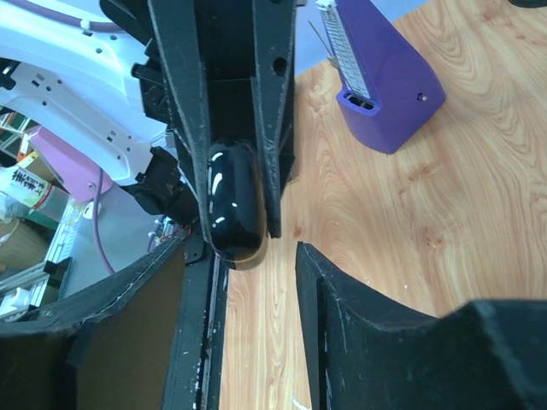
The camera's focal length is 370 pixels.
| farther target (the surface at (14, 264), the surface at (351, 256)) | the surface at (14, 264) |
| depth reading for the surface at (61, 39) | 310mm |
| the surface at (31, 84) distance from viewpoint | 399mm |
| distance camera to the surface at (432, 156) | 444mm |
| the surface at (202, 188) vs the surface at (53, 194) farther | the surface at (53, 194) |
